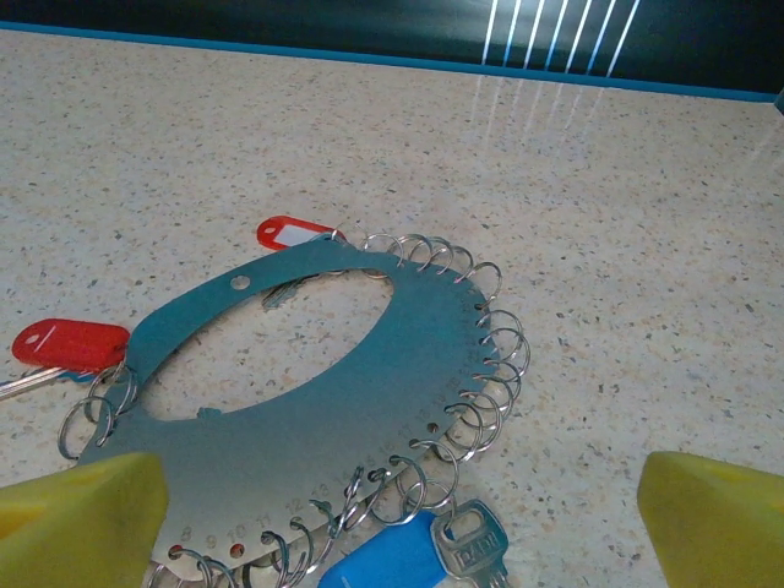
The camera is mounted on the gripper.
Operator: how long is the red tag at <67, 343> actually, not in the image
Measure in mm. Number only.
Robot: 47
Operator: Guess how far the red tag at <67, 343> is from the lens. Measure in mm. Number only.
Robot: 194
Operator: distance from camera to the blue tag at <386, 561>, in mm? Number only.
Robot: 151
